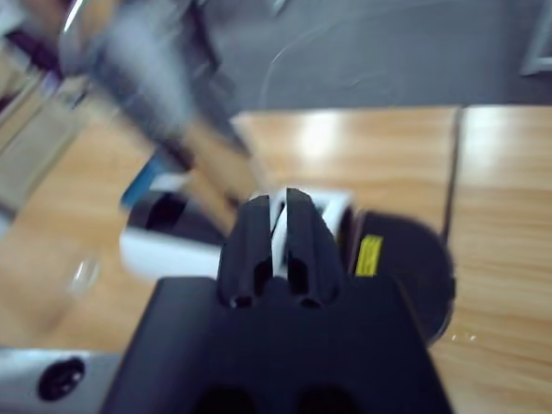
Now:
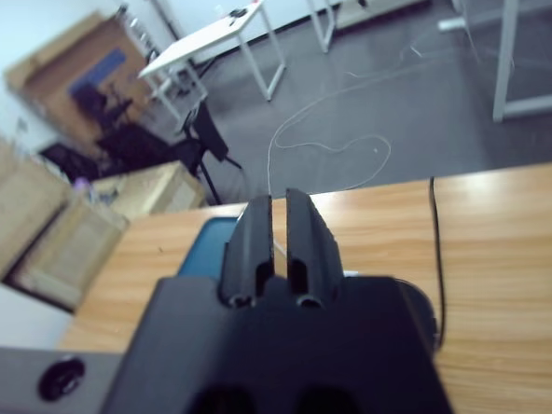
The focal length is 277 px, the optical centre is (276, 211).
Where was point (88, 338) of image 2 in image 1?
[26, 248]
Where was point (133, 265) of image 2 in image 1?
[84, 173]
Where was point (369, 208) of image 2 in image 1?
[372, 136]
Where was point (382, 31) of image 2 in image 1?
out of view
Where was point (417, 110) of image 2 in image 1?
[441, 48]
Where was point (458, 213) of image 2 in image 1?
[484, 153]
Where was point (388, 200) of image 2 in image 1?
[397, 129]
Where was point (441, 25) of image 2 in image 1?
out of view
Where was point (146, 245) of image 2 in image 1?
[101, 152]
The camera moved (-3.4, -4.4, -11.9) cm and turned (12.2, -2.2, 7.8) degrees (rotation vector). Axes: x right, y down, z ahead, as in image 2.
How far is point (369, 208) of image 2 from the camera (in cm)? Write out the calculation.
Match in image 1: (372, 136)
Lens distortion: small
With the camera's turn undone = (372, 136) rotated by (-12.2, 2.2, -7.8) degrees = (373, 183)
Parallax in y = 183 - 208 = -25 px
Pixels from centre = 183 - 211 = -28 px
Depth = (focal length · move down - pixels from centre · move ahead) / parallax = (277 · (-4.4) - (-28) · (-11.9)) / (-25) = (-1218.8 - 333.2) / (-25) = -1552 / (-25) = 62.1 cm
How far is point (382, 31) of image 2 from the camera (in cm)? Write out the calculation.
Match in image 1: out of view, so can't triangulate
Depth by eye ≈ 297.6 cm
